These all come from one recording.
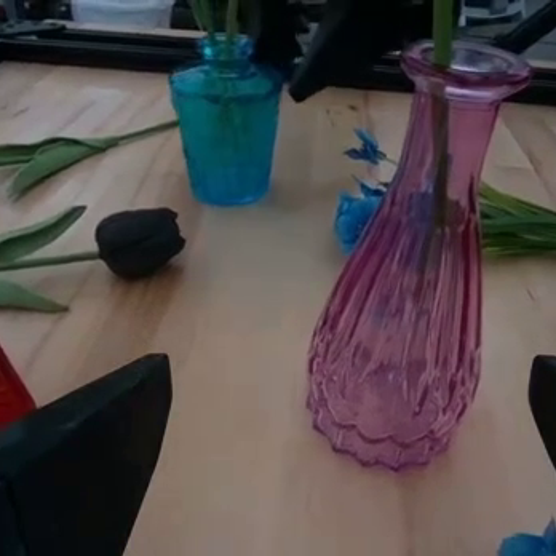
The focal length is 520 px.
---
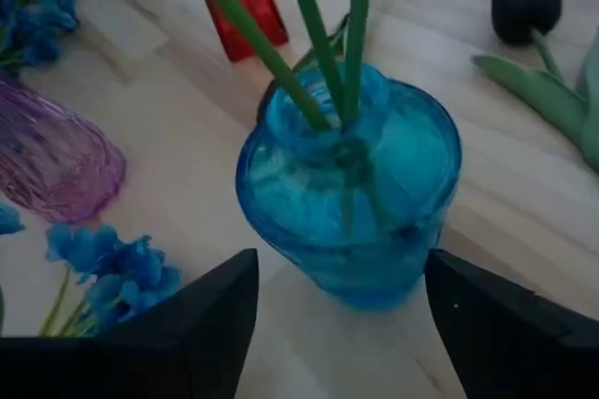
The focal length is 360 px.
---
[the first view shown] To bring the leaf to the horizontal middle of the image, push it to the right.
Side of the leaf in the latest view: right.
